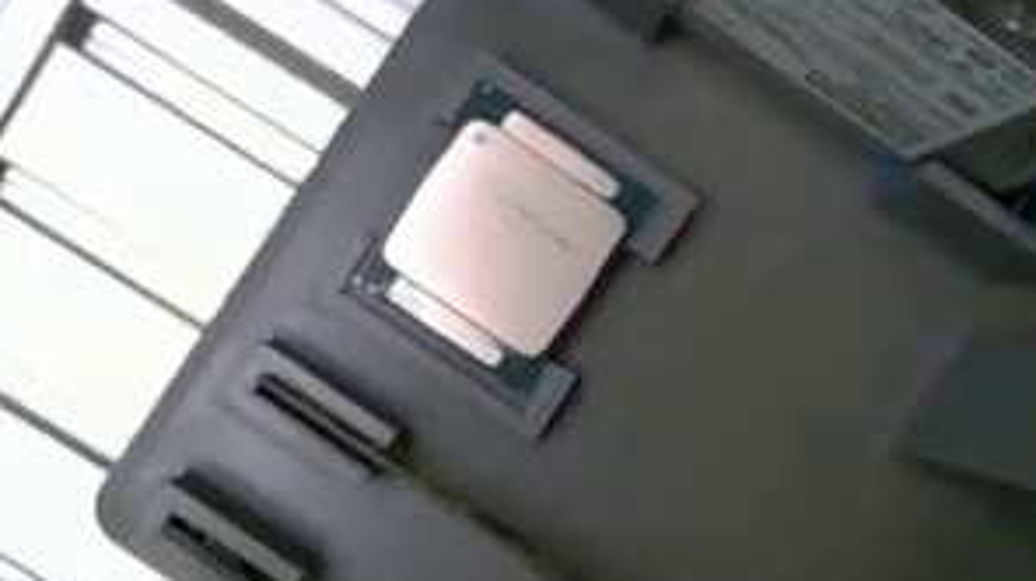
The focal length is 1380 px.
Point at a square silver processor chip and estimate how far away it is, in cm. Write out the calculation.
Pixel: (512, 229)
Opposite edges: (438, 334), (569, 148)
Span in pixels = √((569 − 438)² + (334 − 148)²) = 228 px
True span ≈ 4.9 cm
Depth = focal length × true span ÷ span in pixels = 1380 × 4.9 ÷ 228 = 29.7 cm
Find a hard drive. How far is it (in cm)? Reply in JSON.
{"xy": [1009, 12], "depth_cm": 20.2}
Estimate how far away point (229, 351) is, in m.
0.31
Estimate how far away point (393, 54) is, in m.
0.31
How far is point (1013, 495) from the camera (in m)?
0.31
